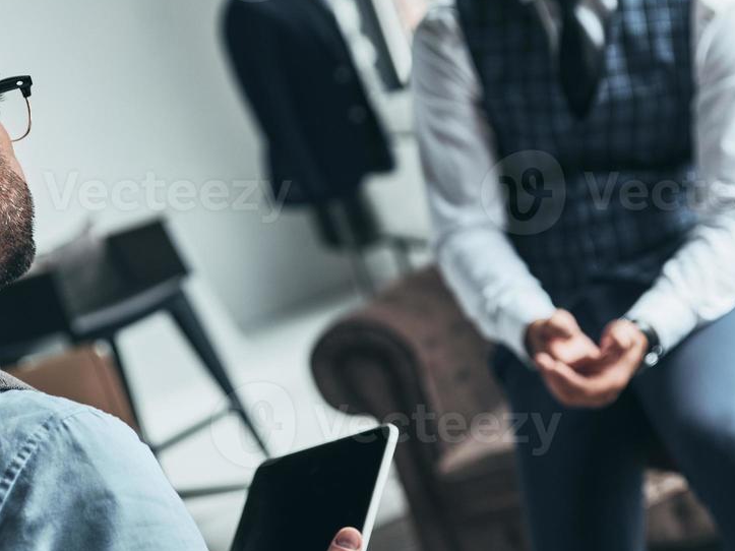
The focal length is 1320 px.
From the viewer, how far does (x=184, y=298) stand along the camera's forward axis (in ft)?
12.4

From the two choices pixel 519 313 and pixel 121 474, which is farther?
pixel 519 313

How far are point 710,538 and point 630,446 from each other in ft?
2.90

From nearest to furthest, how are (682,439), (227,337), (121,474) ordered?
(121,474) → (682,439) → (227,337)

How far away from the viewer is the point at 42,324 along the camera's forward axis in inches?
135

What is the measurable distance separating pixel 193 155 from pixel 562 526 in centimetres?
456

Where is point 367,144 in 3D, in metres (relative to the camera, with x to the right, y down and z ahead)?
(0.00, -0.43, 4.32)

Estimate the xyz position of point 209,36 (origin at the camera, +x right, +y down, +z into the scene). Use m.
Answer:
(-0.73, -1.11, 6.10)

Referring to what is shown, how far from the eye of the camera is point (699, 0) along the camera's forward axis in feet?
6.11

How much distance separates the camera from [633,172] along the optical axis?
6.26 ft

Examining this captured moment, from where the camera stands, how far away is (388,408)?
2612mm

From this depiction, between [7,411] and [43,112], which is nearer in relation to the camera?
[7,411]

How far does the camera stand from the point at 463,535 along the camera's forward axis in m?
2.63

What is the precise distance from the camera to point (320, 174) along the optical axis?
4351 mm

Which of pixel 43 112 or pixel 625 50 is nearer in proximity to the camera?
pixel 625 50

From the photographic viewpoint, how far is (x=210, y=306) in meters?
5.05

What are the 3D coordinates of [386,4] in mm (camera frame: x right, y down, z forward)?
(77, -1078, 5230)

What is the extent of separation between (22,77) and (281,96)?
3.31 meters

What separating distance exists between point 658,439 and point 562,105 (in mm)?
486

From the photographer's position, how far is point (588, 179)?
1899 millimetres

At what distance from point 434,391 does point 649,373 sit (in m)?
0.85

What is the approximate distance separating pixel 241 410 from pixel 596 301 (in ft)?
7.12

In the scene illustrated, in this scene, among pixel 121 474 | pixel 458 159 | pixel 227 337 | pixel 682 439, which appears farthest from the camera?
pixel 227 337
